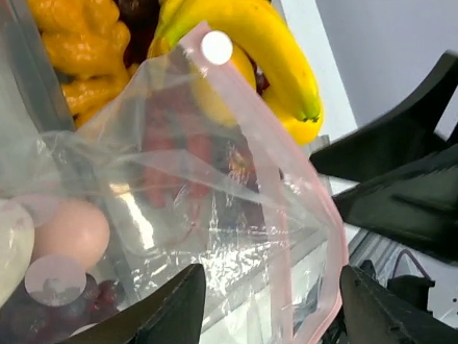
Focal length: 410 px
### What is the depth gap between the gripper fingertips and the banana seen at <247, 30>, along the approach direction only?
288 mm.

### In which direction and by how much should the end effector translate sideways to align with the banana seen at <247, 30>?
30 mm to the left.

